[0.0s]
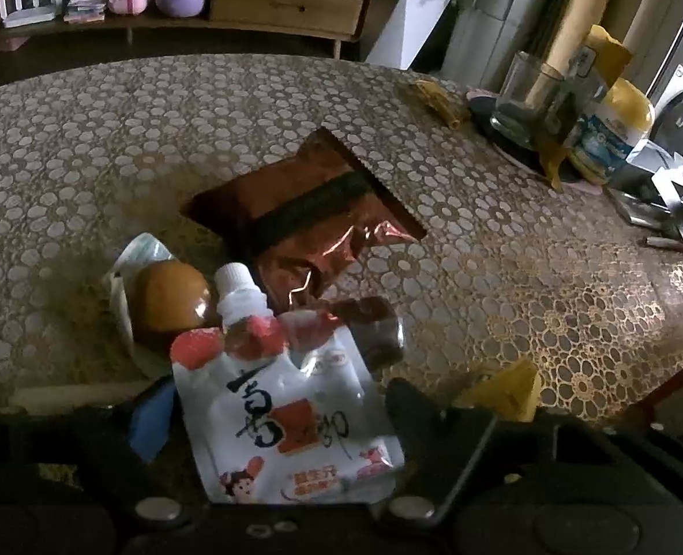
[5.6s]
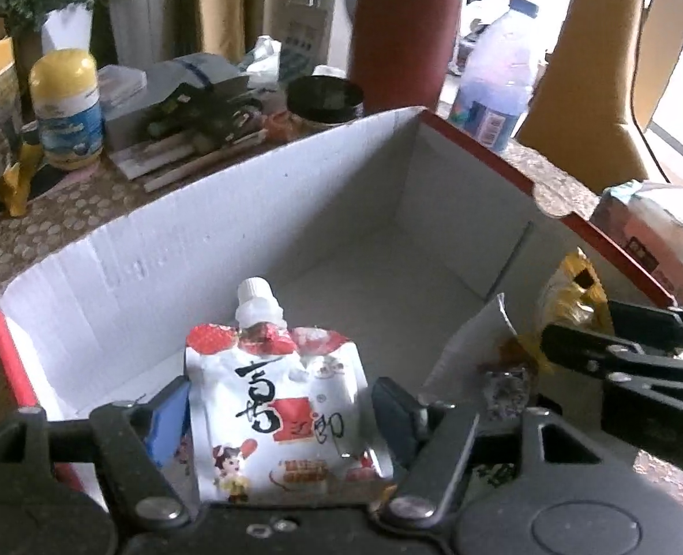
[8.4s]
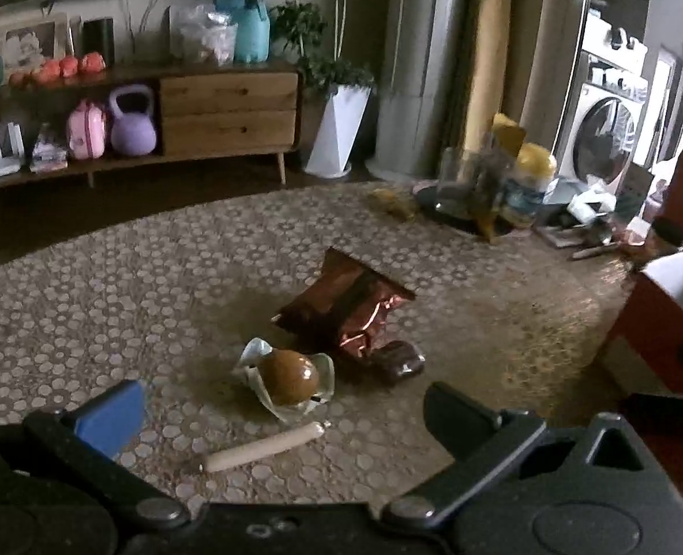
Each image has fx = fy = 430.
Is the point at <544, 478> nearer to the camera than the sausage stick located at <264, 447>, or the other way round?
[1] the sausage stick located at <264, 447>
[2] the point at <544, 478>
2
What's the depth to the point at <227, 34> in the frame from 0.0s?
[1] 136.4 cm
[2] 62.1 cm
1
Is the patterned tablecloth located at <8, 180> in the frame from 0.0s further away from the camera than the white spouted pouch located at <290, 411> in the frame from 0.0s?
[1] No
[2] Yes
2
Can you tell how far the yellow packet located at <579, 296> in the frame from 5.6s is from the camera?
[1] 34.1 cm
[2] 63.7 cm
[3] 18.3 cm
3
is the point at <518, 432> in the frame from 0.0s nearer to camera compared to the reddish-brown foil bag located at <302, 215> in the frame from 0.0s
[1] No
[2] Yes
2
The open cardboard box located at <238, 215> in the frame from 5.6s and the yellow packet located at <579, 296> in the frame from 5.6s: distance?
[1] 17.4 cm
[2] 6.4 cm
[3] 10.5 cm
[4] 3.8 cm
1
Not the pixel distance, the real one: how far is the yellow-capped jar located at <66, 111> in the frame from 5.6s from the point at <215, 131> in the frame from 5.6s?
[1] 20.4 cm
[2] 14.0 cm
2
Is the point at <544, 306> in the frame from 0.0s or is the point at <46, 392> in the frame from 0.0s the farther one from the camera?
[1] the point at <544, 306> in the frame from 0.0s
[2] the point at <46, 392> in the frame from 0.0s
1
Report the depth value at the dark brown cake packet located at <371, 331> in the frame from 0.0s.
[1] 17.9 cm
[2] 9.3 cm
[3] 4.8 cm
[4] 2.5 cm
1
